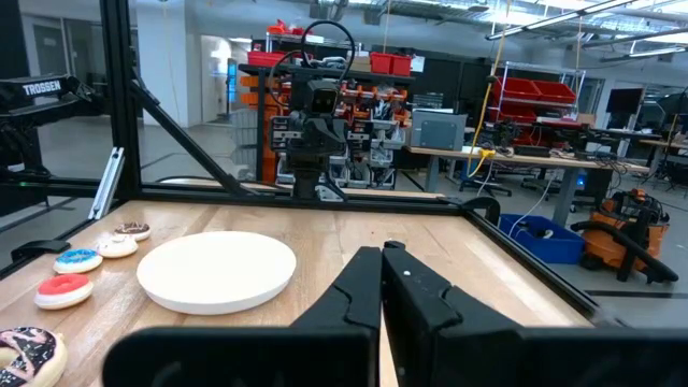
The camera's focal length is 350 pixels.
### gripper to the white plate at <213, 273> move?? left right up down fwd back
Left: 18.0 centimeters / down: 19.3 centimeters / forward: 28.3 centimeters.

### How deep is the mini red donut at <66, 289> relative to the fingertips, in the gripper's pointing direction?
Approx. 21.5 centimeters.

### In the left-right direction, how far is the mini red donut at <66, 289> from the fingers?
Left: 31.2 centimeters.

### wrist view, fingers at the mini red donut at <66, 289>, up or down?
Down.

